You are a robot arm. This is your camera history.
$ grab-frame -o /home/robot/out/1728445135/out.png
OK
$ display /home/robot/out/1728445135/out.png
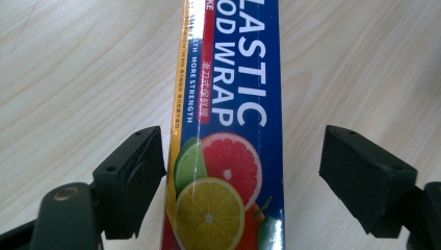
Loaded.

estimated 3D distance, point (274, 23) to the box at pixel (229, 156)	0.072 meters
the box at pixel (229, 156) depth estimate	0.091 meters
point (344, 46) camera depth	0.180 meters
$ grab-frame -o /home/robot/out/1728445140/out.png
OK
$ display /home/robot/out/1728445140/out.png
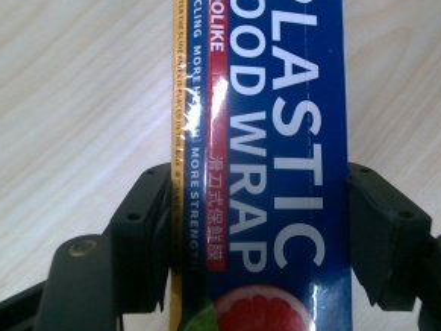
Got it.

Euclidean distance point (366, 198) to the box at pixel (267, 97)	0.036 meters
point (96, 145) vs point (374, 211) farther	Point (96, 145)
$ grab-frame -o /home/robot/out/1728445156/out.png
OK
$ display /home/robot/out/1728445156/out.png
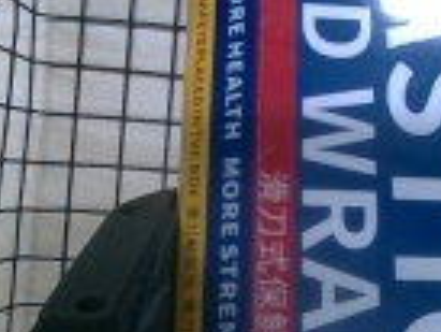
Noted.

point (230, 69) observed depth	0.087 meters
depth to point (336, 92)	0.085 meters
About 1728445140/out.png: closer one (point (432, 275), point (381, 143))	Point (432, 275)
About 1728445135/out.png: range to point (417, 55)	0.188 meters
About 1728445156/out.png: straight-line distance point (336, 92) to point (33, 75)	0.130 meters
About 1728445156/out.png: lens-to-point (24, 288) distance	0.197 meters
